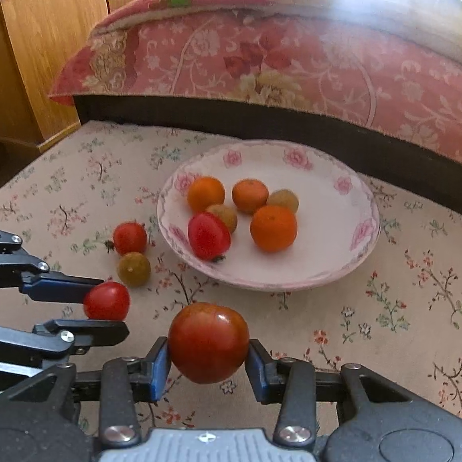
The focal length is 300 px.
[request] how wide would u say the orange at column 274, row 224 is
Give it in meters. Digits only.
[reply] 0.035
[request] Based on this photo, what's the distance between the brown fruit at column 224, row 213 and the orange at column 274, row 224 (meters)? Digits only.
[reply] 0.040
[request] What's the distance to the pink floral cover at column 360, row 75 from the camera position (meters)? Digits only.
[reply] 0.222
